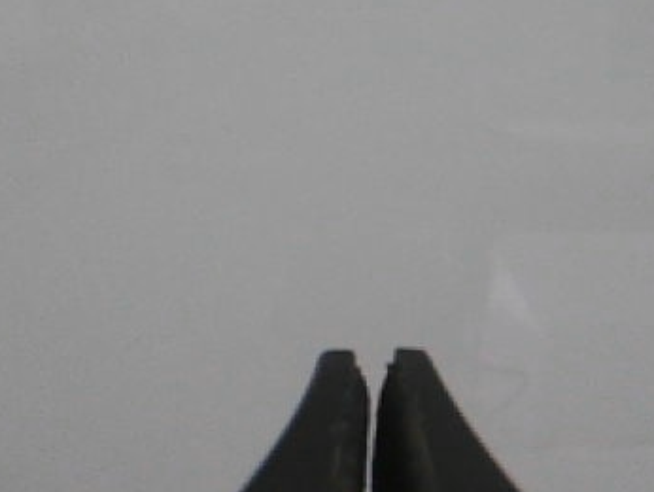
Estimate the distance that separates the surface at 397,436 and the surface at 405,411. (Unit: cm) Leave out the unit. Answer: 0.4
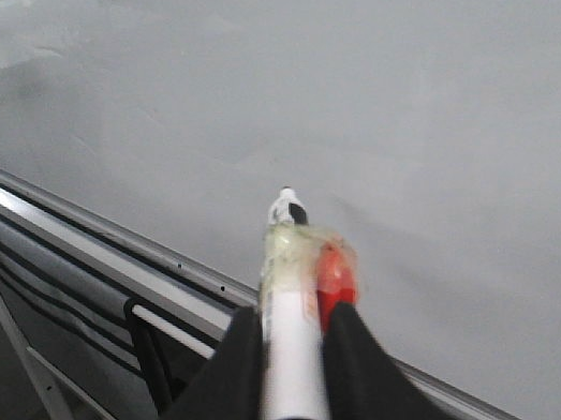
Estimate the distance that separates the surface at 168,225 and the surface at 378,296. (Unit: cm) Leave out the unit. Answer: 18.0
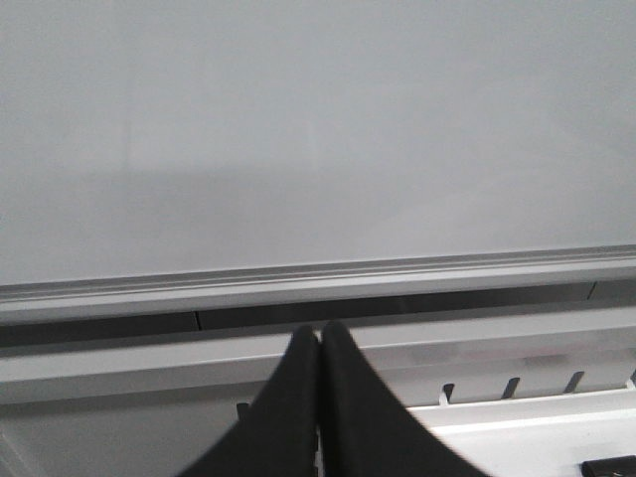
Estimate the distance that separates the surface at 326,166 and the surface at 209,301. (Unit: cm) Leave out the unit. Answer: 8.4
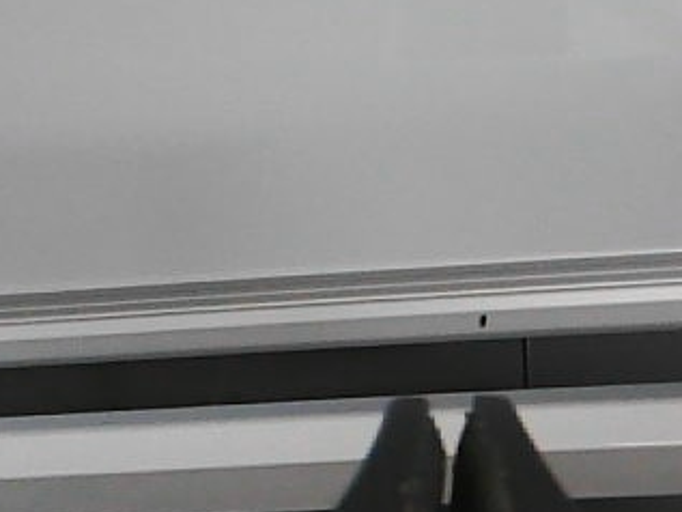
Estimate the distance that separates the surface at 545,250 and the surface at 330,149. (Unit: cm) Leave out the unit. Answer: 5.4
